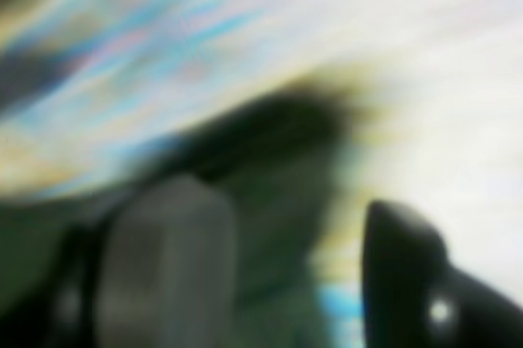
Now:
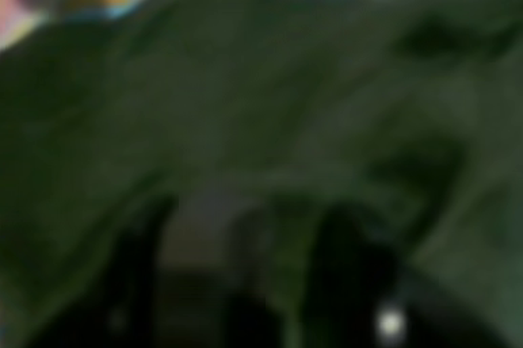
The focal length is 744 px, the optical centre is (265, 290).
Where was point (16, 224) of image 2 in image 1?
out of view
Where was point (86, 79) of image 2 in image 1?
out of view
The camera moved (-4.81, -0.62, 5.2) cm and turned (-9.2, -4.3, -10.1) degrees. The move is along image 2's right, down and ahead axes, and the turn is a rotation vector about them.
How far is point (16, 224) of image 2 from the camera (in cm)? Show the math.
Same point in image 1: out of view, so can't triangulate
Depth by eye ≈ 17.2 cm
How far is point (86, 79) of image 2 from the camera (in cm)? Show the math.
Same point in image 1: out of view, so can't triangulate
Depth by eye ≈ 17.3 cm
